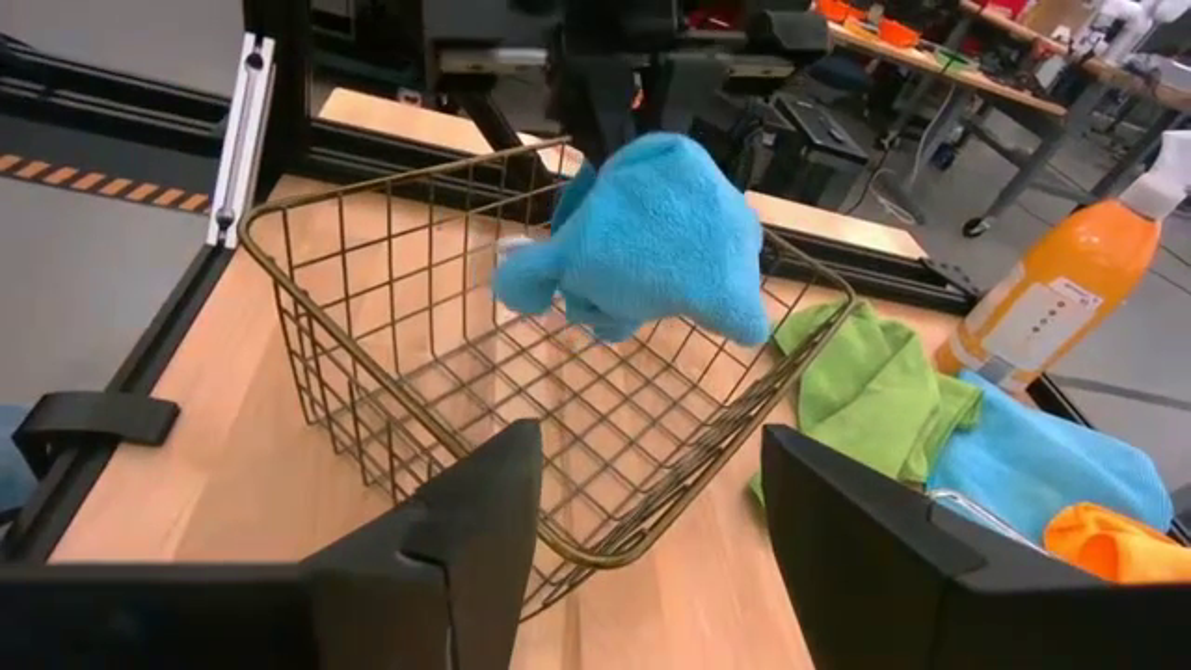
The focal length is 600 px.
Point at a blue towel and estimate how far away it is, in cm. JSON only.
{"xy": [646, 254], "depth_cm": 21.7}
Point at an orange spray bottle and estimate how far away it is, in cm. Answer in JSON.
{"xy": [1076, 276], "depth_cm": 48.2}
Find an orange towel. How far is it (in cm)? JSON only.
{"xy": [1106, 542], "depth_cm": 37.8}
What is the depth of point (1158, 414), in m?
2.386
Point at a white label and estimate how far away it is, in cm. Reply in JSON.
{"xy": [1052, 309], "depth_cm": 49.7}
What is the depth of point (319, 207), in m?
0.473
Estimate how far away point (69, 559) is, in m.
0.252
